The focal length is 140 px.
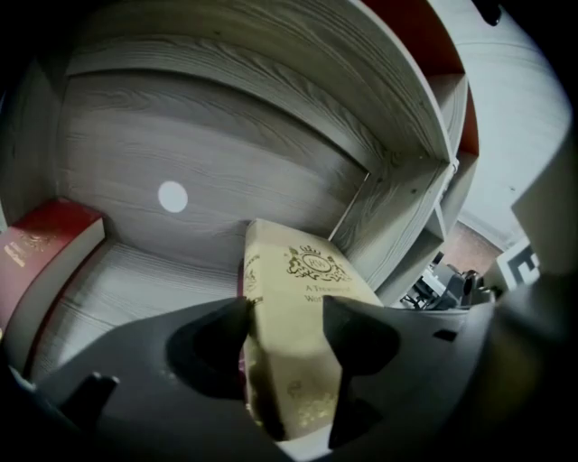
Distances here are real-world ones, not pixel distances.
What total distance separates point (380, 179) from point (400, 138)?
0.076 m

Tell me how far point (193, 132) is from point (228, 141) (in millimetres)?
49

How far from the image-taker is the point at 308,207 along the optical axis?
0.235 metres

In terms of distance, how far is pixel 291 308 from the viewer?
98 millimetres

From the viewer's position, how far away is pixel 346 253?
0.769 ft

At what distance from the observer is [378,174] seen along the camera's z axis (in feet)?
0.679

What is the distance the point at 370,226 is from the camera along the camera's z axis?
8.03 inches

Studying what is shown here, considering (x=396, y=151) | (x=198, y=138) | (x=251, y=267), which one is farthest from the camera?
(x=396, y=151)

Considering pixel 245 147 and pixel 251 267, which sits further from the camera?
pixel 245 147

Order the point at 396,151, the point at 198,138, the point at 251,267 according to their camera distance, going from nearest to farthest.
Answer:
the point at 251,267, the point at 198,138, the point at 396,151

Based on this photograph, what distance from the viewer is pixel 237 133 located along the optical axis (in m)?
0.151

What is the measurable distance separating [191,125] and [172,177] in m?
0.076

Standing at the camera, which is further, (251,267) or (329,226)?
(329,226)

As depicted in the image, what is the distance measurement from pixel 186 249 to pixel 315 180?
25.1cm

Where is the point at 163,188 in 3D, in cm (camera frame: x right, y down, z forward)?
(-18.2, -6.3, 15.4)

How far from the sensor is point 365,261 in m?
0.197

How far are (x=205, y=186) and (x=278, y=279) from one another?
0.165m

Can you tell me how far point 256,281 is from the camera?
0.339 feet

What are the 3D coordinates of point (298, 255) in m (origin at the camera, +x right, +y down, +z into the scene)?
(0.010, 0.025, 0.135)

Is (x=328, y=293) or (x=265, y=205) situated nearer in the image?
(x=328, y=293)

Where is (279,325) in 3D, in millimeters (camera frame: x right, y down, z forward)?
(-6, 66, 84)

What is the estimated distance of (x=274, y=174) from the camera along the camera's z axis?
19.2 cm

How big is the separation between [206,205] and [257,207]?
0.260 feet
